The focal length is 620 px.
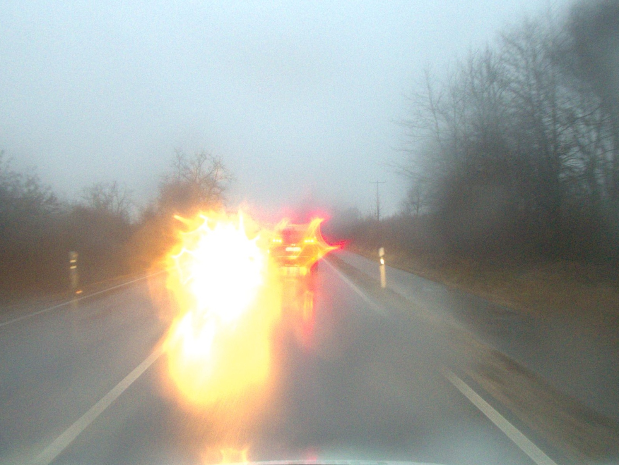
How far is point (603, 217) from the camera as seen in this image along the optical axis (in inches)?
927

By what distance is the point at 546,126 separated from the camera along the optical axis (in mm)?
22492

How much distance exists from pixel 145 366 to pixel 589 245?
974 inches

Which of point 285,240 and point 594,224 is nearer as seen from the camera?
point 285,240

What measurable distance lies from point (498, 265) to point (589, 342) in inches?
439

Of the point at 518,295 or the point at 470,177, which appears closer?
the point at 518,295

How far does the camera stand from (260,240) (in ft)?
68.2

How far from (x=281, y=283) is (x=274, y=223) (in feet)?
6.32

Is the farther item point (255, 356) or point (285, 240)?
point (285, 240)

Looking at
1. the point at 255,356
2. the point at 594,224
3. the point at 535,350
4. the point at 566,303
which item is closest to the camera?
the point at 255,356

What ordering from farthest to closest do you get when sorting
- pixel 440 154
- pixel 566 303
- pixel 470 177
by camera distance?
pixel 440 154
pixel 470 177
pixel 566 303

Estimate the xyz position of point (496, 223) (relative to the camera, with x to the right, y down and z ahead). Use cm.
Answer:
(890, -43, 2978)

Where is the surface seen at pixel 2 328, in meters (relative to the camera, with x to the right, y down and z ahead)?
(-5.27, 1.56, 10.69)

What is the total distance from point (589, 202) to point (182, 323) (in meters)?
22.6

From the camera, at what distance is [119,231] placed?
112 feet

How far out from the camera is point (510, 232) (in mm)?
30186

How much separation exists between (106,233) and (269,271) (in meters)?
14.7

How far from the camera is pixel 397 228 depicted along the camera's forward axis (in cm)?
4147

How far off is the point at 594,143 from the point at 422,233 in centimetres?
3156

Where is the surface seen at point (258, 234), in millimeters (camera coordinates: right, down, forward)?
(-1709, 59, 20813)

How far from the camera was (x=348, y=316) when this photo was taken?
11.2 meters

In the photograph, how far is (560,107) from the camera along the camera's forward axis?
2401 cm

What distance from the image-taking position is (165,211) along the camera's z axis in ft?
168
